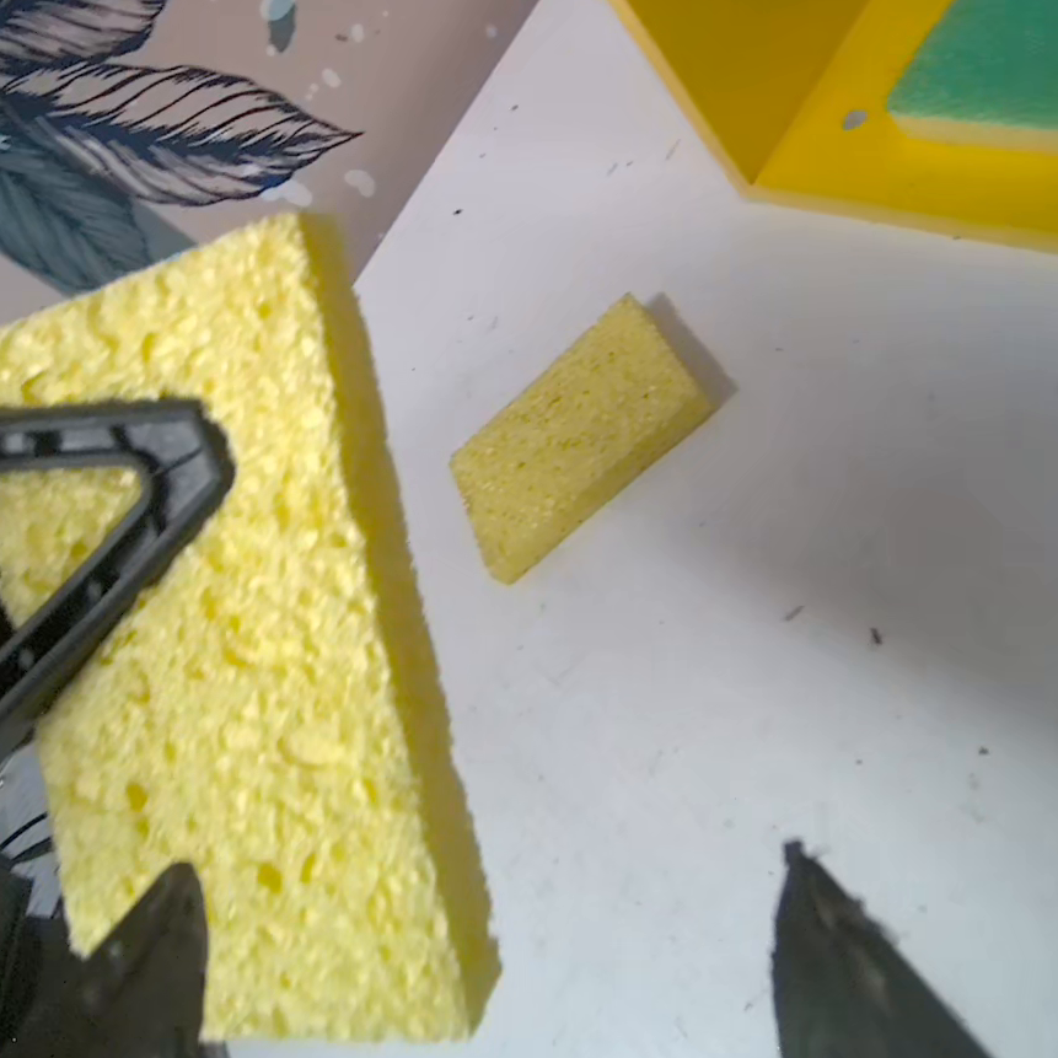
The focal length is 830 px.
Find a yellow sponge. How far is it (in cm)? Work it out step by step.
Location: (612, 404)
Edge pixels: (471, 522), (673, 350)
Apparent size = sqrt((673 - 471)^2 + (522 - 350)^2) = 265 px
True size: about 11.9 cm
Depth = focal length * true size / apparent size = 830 * 11.9 / 265 = 37.3 cm
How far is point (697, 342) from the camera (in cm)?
37.2
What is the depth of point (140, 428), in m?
0.137
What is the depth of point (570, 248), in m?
0.468
